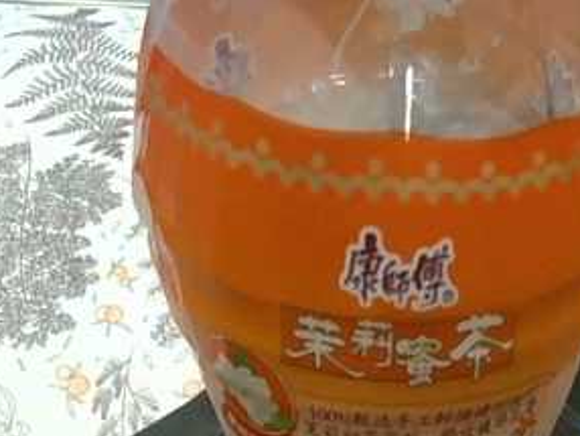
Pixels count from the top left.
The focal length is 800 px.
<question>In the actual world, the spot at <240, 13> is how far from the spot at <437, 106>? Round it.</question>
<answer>2 cm</answer>
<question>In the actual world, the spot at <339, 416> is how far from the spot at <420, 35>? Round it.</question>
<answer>4 cm</answer>
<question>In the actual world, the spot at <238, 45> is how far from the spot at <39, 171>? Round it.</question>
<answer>49 cm</answer>
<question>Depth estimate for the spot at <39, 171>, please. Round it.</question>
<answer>53 cm</answer>
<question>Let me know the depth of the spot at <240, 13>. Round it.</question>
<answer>7 cm</answer>
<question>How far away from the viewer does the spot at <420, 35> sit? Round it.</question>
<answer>7 cm</answer>
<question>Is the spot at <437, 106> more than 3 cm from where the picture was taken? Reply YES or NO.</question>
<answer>YES</answer>
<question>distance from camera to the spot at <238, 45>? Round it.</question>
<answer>7 cm</answer>
